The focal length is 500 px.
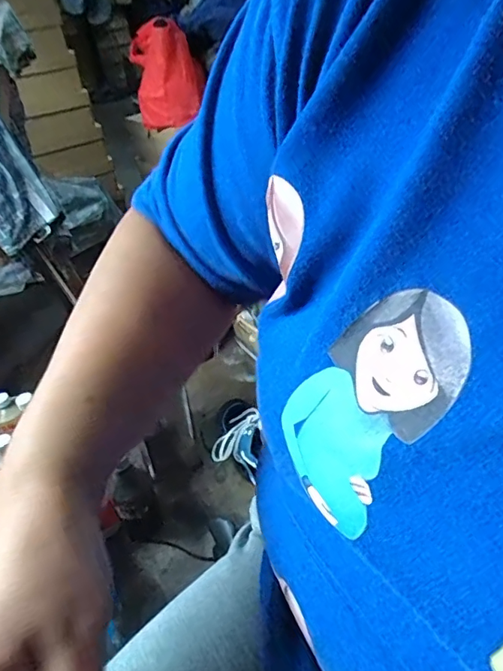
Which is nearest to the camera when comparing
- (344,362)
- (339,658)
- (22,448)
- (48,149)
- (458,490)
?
(458,490)

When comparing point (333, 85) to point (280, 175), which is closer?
point (333, 85)

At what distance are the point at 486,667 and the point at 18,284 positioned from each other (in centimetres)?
168.5

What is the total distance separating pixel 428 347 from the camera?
0.157m

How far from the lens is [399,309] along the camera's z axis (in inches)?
6.42

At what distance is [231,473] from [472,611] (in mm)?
827

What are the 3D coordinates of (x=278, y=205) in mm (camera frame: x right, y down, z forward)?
(11, -53, 201)

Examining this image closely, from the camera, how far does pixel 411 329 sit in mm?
161

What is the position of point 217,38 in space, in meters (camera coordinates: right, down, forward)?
(-0.075, -0.649, 1.084)

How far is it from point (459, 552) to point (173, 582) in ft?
2.440

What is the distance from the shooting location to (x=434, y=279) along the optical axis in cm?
15.7

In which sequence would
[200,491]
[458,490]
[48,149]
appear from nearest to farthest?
1. [458,490]
2. [200,491]
3. [48,149]

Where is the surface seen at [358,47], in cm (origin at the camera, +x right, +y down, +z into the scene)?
(3.6, -9.7, 16.7)

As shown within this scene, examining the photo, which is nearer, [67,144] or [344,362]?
[344,362]

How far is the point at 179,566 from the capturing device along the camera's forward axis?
804 millimetres

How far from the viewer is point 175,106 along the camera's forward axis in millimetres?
1038

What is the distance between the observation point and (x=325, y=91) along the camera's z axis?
0.580 feet

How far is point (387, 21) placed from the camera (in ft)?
0.533

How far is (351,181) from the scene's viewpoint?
0.605 ft

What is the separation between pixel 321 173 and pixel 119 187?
6.235ft

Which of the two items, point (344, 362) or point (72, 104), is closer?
point (344, 362)

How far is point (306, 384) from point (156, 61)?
104.0cm

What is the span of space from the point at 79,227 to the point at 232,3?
0.765 meters
